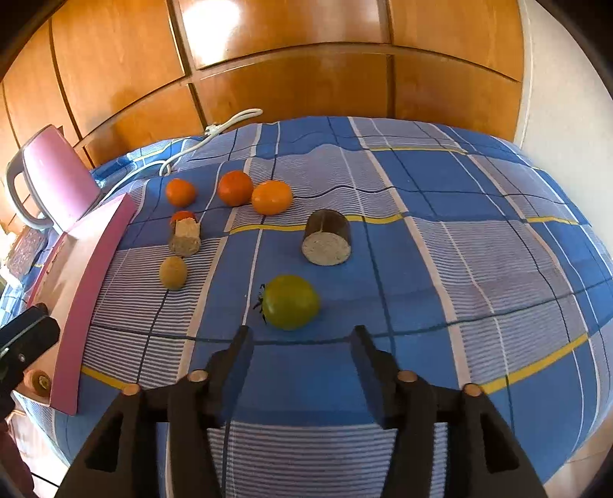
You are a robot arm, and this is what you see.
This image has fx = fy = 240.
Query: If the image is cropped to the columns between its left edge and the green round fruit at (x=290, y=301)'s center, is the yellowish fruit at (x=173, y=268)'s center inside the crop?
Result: Yes
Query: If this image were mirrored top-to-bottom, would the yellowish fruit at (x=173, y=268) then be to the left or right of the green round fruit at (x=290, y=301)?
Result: Left
